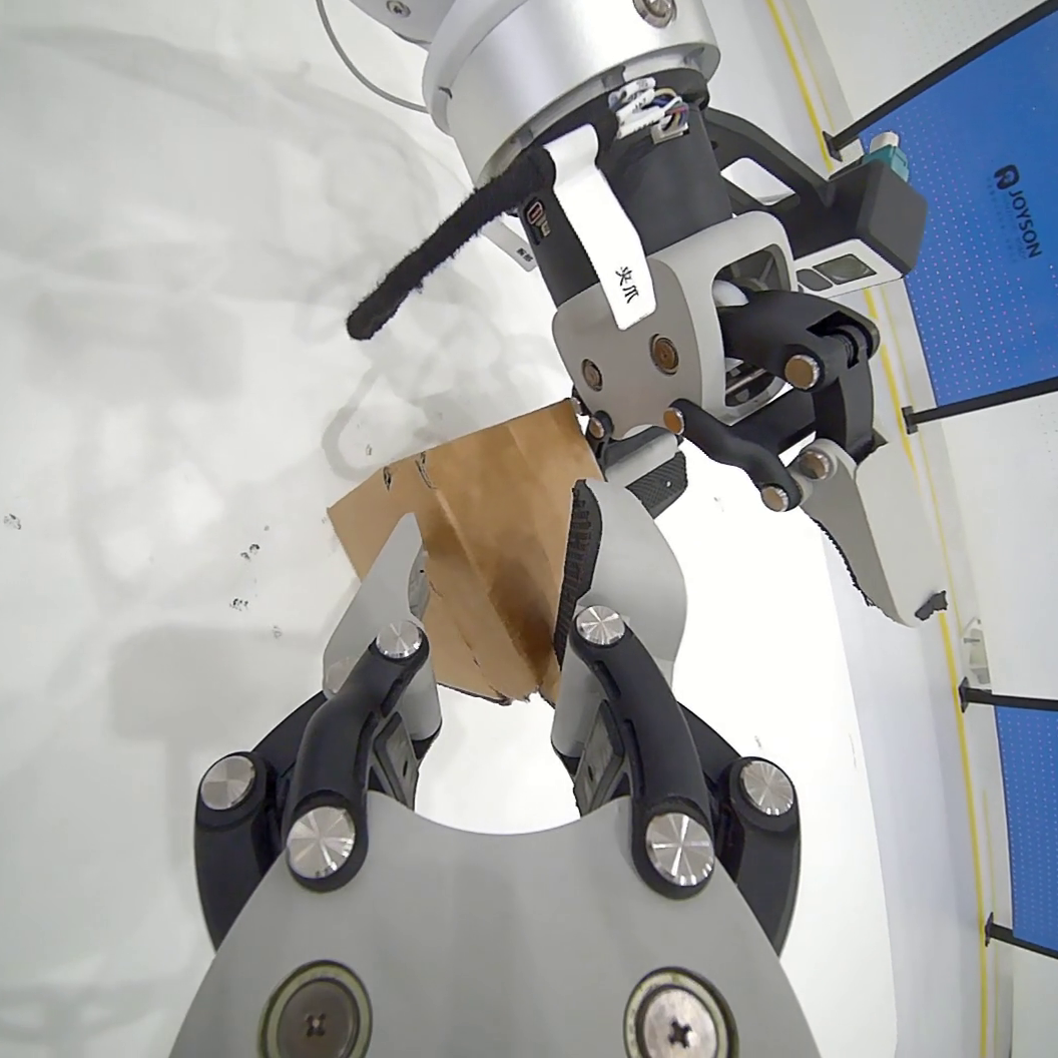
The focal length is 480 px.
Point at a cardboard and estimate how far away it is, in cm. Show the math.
Position in the image: (489, 497)
Endpoints: (446, 444), (537, 689)
Apparent size = √((537 - 446)² + (689 - 444)²) = 261 px
Real size ≈ 7.7 cm
Depth = focal length × real size / apparent size = 480 × 7.7 / 261 = 14.2 cm
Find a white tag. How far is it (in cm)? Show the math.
Position in the image: (613, 247)
Endpoints: (563, 136), (640, 320)
Apparent size = √((640 - 563)² + (320 - 136)²) = 199 px
Real size ≈ 3.6 cm
Depth = focal length × real size / apparent size = 480 × 3.6 / 199 = 8.7 cm
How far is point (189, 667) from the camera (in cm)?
17.2
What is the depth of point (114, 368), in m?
0.172
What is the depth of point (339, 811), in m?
0.060
